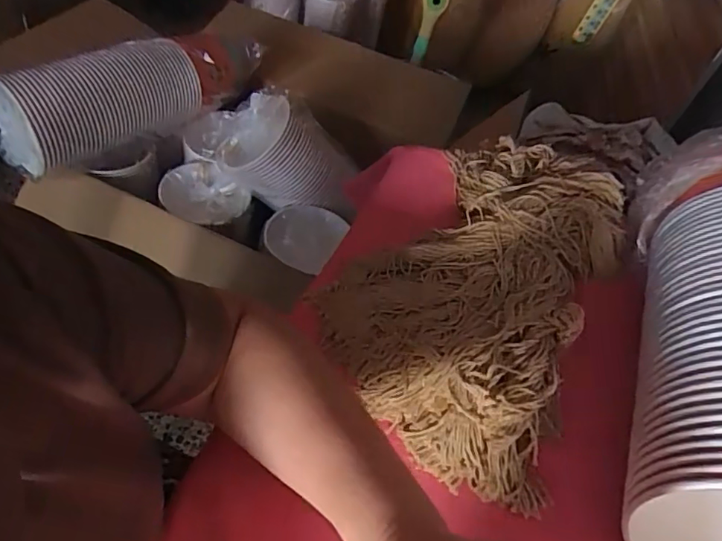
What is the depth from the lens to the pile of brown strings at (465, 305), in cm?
49.4
